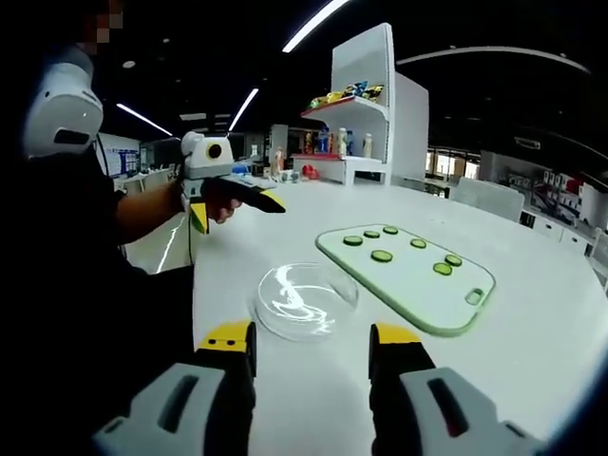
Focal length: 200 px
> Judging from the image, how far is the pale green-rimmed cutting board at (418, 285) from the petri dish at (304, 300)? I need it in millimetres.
~143 millimetres
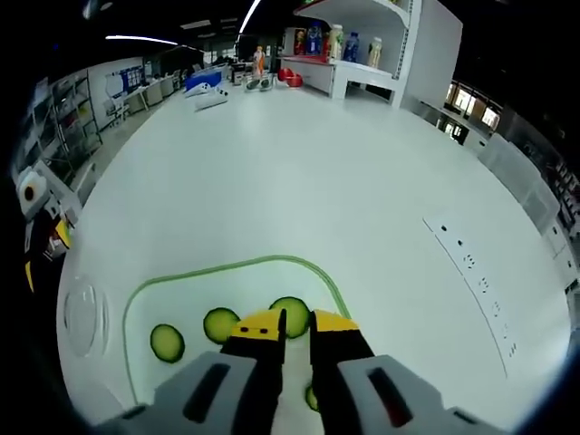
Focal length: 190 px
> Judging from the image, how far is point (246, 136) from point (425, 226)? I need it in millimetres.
~340 millimetres
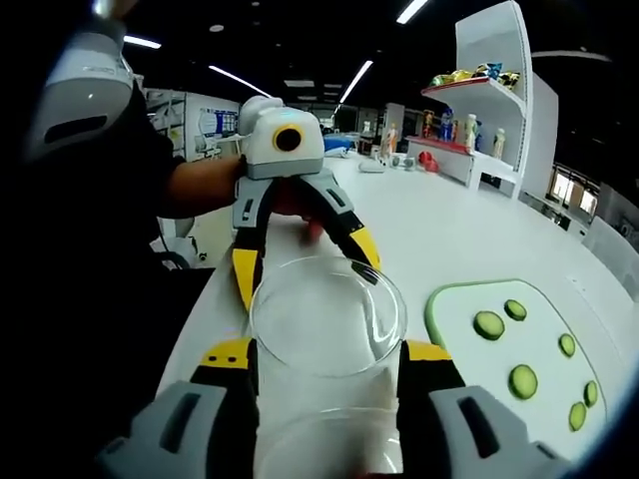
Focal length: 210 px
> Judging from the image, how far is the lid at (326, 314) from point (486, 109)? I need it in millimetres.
~1345 millimetres
